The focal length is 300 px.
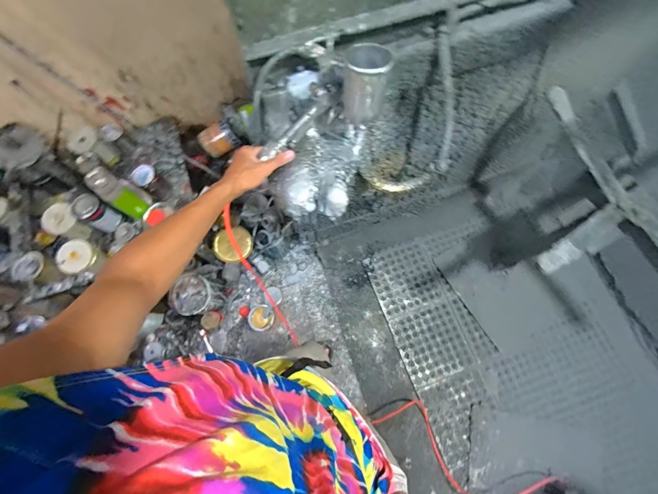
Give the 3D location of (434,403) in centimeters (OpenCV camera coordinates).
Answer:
(45.1, 66.9, 129.6)

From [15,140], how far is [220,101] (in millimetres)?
615

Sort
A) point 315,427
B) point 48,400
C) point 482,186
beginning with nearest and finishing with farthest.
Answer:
point 48,400 < point 315,427 < point 482,186

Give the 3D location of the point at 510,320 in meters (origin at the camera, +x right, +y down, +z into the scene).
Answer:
(0.838, 0.338, 1.404)

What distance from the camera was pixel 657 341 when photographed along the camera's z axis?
1.28m

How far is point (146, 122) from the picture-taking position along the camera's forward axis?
3.638 ft

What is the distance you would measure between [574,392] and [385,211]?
1172 mm

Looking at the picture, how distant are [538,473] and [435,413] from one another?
42.8 centimetres

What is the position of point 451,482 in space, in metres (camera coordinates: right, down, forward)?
(0.476, 0.919, 1.183)

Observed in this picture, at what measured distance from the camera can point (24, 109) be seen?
97.4cm

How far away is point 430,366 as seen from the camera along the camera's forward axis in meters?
1.35

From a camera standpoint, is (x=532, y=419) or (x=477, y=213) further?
(x=477, y=213)

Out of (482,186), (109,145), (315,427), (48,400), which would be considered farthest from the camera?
(482,186)

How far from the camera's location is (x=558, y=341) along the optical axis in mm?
1321

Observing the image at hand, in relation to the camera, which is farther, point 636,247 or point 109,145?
point 636,247

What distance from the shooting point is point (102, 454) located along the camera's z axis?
17.2 cm

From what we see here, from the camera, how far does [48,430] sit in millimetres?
162

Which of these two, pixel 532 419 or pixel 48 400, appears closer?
pixel 48 400

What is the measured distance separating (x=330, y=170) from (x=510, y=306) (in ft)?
4.03

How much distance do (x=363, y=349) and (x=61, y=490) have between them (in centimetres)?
131.8

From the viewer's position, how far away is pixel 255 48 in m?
0.53

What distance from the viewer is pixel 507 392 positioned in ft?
4.27

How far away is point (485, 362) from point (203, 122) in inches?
61.75
